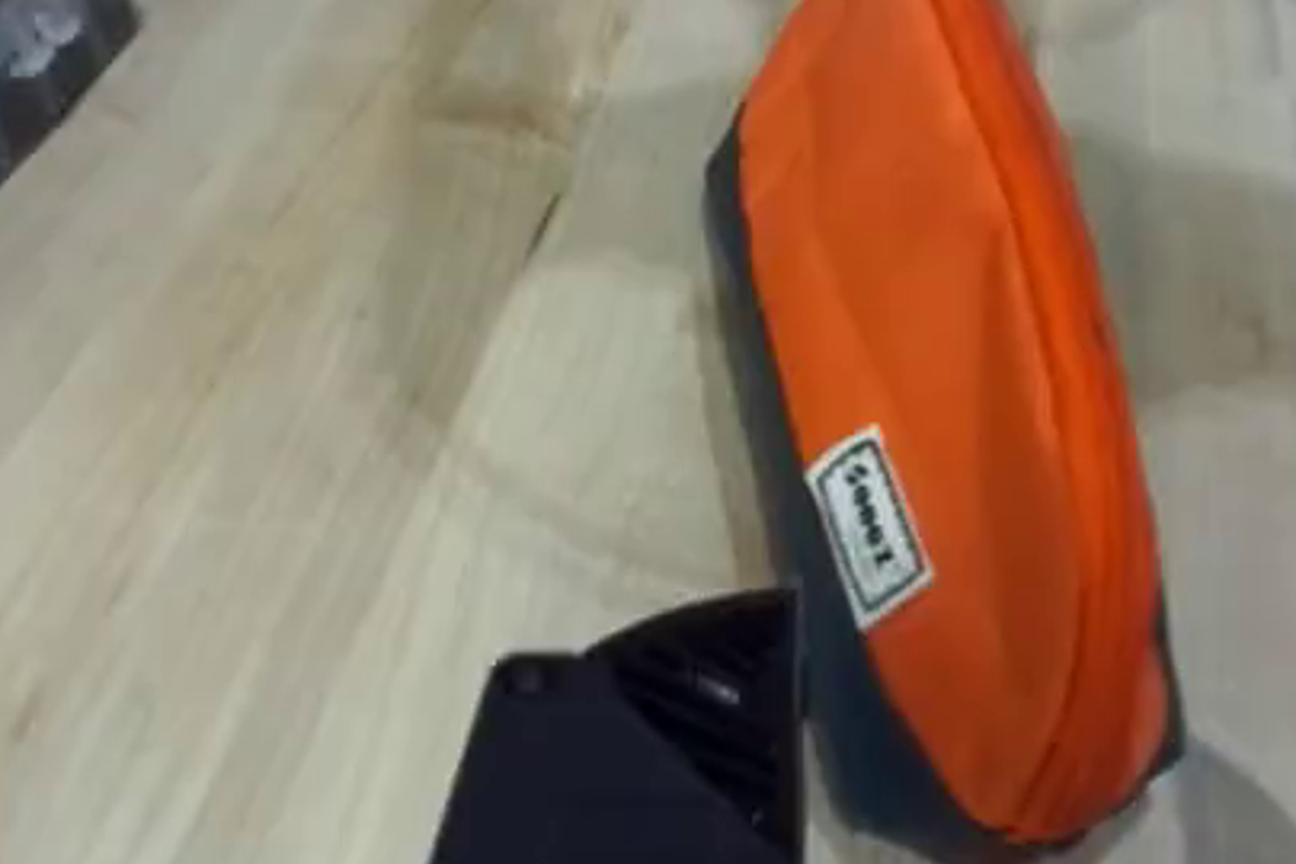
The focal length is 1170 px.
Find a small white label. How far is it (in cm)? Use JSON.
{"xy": [881, 561], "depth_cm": 22.3}
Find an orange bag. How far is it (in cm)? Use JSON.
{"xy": [926, 360], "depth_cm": 21.9}
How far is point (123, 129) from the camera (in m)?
0.329
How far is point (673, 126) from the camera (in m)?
0.359
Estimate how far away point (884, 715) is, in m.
0.247
